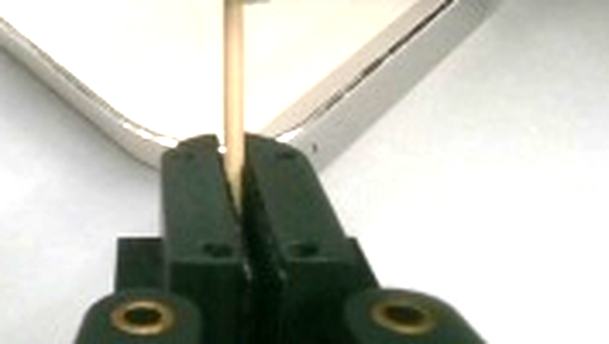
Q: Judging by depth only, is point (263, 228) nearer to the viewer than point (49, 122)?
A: Yes
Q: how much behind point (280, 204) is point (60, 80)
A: ~7.0 centimetres
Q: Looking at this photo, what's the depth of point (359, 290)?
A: ~7.8 centimetres
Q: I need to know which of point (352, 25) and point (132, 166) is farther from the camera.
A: Point (352, 25)
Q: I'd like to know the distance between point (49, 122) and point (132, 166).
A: ~2.3 centimetres
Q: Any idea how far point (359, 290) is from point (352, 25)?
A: ~14.6 centimetres
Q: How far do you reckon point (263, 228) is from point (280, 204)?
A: ~0.4 centimetres
